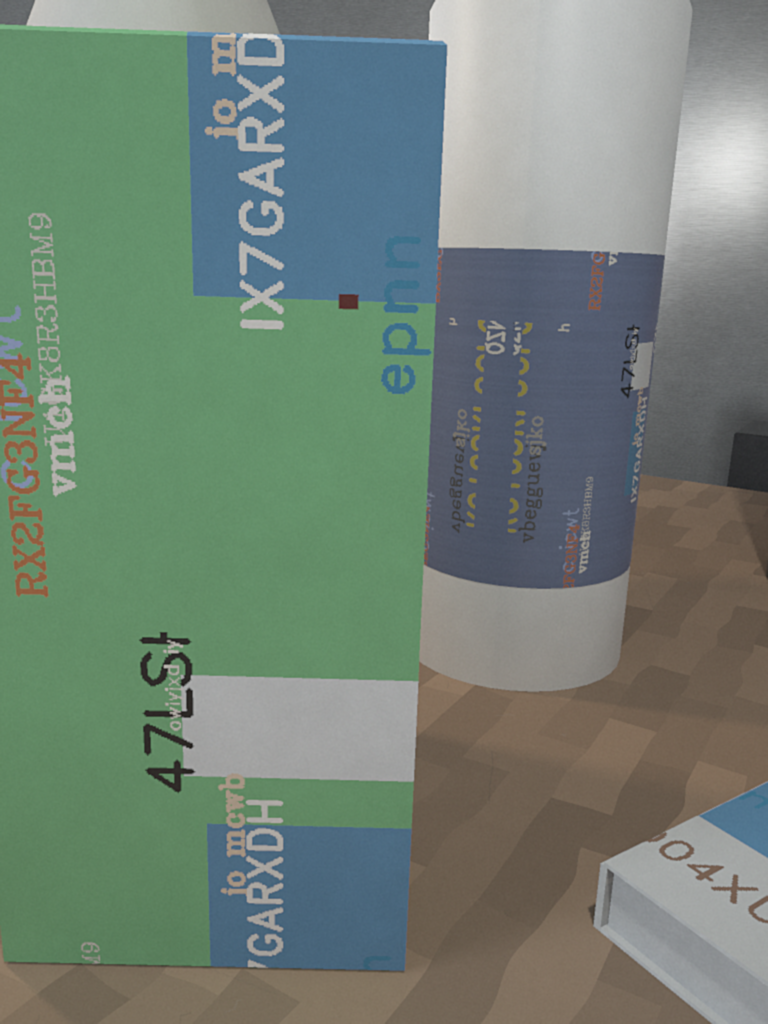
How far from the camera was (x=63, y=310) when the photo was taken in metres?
0.154

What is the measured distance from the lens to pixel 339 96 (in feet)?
0.476

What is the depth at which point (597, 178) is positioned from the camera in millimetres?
277

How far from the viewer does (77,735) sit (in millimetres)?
176

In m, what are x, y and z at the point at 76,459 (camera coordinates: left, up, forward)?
(0.056, 0.010, 0.161)

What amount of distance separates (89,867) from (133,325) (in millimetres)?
113

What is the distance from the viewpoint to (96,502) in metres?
0.163

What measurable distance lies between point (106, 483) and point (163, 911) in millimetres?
94

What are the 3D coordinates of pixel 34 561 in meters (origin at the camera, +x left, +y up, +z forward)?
(0.066, -0.009, 0.166)

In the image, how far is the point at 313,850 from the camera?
184 millimetres

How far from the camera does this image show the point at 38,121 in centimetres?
14.6

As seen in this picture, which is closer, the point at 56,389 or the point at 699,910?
the point at 56,389

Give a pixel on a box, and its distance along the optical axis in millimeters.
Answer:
(213, 491), 163 millimeters

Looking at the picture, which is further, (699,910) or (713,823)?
(713,823)

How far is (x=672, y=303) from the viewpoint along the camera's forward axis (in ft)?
7.964

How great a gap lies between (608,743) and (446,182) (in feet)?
0.635

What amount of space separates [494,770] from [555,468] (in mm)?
102

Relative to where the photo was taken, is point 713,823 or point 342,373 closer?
point 342,373
